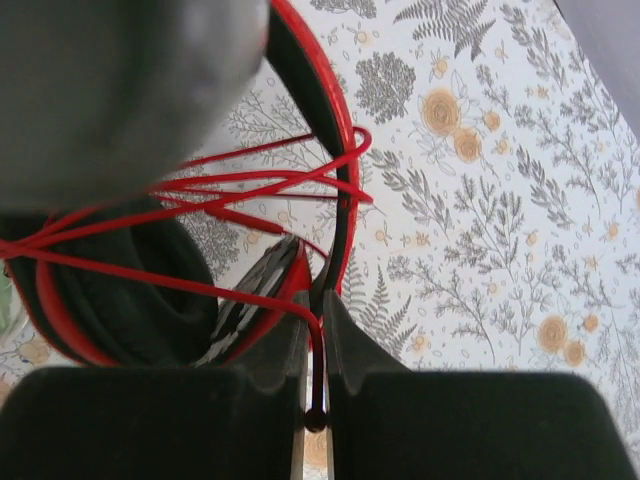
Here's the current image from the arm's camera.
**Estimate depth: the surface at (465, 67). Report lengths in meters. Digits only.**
0.366

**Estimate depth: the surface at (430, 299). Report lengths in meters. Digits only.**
0.367

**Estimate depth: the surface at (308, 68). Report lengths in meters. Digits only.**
0.131

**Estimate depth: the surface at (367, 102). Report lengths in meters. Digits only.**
0.338

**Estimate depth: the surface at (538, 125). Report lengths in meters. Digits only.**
0.396

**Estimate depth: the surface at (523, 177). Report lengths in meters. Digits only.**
0.393

